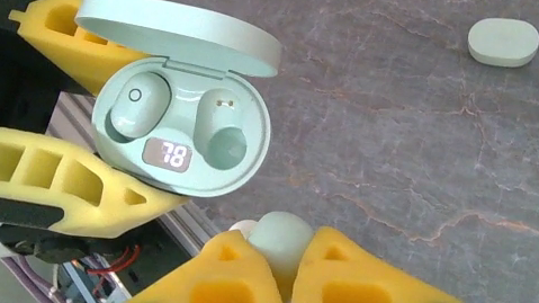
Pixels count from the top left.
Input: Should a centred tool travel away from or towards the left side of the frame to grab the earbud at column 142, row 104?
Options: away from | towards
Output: towards
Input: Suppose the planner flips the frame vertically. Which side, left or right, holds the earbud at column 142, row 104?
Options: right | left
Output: left
